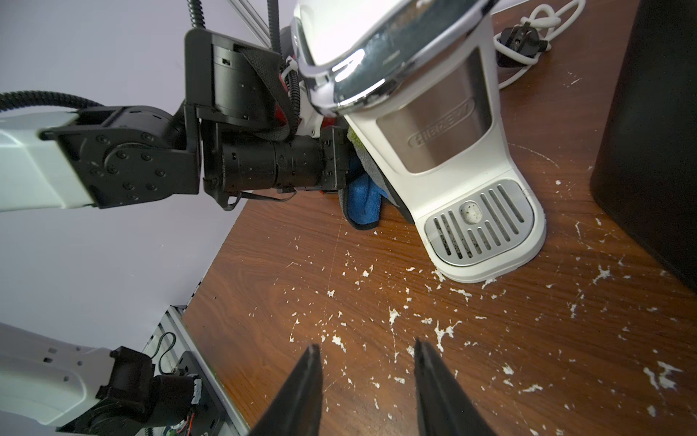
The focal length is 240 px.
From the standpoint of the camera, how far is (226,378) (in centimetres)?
40.3

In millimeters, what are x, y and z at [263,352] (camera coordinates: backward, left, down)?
(-381, 149, 194)

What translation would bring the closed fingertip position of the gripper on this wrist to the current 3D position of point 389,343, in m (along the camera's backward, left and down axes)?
(-0.178, -0.035, 0.079)

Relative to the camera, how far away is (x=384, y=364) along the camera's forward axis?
26.7 centimetres

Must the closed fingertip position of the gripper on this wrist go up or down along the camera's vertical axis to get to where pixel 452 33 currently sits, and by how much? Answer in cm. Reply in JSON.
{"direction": "up", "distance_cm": 13.2}

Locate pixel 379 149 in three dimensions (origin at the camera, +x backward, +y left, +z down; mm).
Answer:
(-188, -17, -50)

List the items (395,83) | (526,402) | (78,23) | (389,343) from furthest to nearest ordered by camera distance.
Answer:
(78,23), (389,343), (526,402), (395,83)

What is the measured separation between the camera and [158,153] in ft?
0.636

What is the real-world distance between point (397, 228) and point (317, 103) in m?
0.220

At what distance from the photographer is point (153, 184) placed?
205 mm

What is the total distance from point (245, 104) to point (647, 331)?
0.347 meters

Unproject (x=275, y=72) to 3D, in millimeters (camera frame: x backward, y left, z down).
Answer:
(-209, 71, -117)

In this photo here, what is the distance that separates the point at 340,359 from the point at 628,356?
0.843 feet

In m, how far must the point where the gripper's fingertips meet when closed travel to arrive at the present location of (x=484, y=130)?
0.169

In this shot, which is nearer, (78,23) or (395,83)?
(395,83)

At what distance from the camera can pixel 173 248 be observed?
0.623 meters

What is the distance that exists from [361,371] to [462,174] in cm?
22.9

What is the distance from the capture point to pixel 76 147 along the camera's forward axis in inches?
6.92

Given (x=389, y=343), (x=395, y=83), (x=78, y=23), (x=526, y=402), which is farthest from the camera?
(x=78, y=23)

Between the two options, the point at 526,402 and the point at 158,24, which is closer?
the point at 526,402

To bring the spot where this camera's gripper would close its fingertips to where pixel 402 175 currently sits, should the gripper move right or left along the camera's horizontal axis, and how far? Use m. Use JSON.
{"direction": "right", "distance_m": 0.039}

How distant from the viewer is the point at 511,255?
0.222 m

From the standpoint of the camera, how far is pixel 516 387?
0.198 meters

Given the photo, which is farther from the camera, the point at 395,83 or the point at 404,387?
the point at 404,387

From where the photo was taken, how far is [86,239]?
1.686ft

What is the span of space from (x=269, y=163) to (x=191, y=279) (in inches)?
23.39

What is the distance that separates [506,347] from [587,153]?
195mm
